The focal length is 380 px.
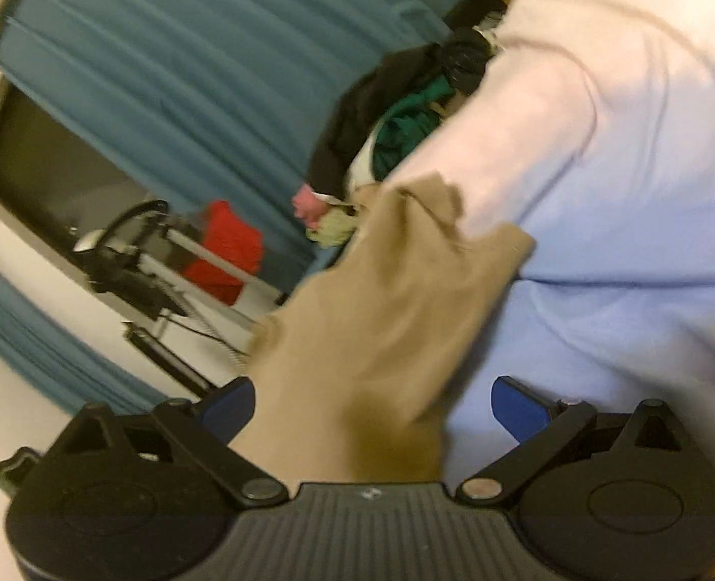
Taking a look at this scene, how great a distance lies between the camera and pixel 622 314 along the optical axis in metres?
0.099

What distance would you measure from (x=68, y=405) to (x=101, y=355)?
0.412 metres

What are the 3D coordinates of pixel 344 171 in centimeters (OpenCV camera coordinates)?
(-3.4, -29.4, 90.3)

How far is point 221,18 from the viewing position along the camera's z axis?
1019mm

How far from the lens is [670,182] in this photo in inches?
3.94

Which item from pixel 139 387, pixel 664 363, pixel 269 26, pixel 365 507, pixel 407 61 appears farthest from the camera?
pixel 139 387

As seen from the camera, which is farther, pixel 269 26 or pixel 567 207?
pixel 269 26

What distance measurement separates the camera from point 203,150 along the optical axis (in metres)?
1.188

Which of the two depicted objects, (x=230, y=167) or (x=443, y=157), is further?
(x=230, y=167)

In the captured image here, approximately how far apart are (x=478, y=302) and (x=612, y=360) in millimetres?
69

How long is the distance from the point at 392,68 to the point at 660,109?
2.729 feet

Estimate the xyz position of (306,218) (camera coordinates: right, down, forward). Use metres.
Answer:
(-0.157, -0.222, 1.134)

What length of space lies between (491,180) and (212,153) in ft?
4.086

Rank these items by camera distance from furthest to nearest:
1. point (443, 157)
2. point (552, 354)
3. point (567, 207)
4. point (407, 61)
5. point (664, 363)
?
point (407, 61) > point (443, 157) > point (567, 207) > point (552, 354) > point (664, 363)

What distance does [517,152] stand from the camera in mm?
192

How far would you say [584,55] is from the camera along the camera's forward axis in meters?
0.166

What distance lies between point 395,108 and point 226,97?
0.698 m

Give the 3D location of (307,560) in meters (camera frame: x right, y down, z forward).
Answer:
(-0.007, 0.038, 0.043)

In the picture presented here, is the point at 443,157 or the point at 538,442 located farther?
the point at 443,157

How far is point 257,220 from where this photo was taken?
4.249 feet

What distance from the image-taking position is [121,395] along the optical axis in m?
1.562

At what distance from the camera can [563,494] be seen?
49 mm

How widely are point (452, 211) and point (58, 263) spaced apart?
1.914 m
